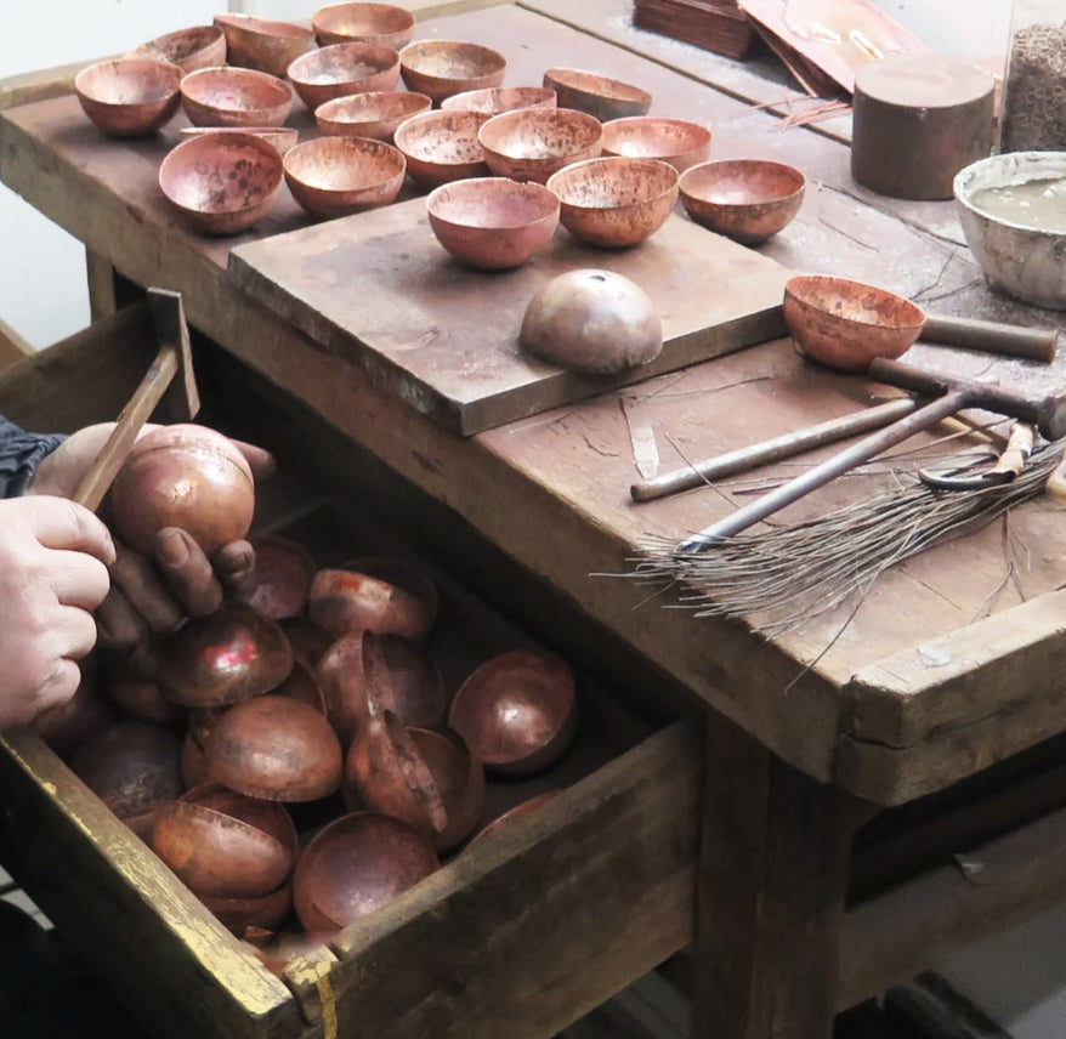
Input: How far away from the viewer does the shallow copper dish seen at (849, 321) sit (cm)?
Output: 144.6
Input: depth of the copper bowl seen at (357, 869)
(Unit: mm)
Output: 1391
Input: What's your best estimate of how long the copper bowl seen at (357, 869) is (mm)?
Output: 82
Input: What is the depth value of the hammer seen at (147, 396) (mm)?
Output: 1492
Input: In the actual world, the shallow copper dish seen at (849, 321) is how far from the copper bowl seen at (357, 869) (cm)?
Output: 42.6
